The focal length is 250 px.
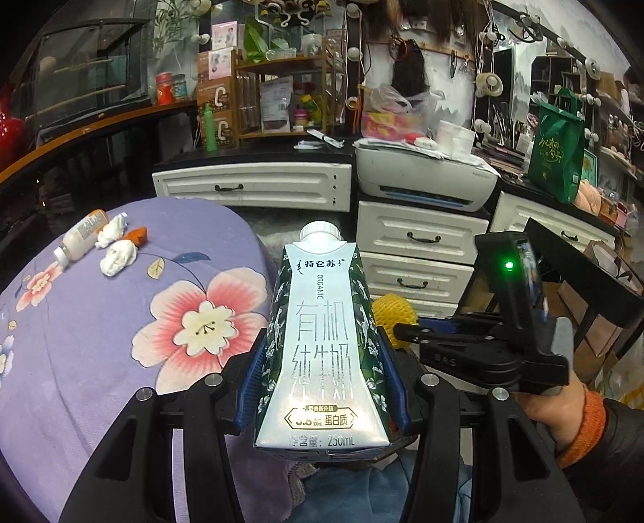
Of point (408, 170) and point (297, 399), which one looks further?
point (408, 170)

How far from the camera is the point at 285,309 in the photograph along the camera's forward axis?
10.7 cm

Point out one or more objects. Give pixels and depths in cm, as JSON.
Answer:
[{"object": "milk carton", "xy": [322, 342], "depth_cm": 9.4}]

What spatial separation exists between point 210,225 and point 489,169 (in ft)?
2.25

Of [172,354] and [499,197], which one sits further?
[499,197]

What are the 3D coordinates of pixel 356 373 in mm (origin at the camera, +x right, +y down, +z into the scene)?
(12, 37, 83)

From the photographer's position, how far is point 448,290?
32.38 inches

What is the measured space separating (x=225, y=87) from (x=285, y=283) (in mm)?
1063

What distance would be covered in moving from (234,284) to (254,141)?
2.612 ft

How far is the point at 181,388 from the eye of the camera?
15.3 centimetres

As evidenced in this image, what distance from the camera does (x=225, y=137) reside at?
35.25 inches

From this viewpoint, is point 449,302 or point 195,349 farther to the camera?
point 449,302

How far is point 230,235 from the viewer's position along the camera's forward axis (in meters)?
0.34

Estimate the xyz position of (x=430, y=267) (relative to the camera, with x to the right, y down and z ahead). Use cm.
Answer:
(36.4, -1.1, 78.1)

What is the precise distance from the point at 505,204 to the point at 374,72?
0.71 m

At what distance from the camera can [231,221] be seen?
0.37 m

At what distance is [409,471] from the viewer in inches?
10.07

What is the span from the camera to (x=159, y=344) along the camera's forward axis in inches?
7.21
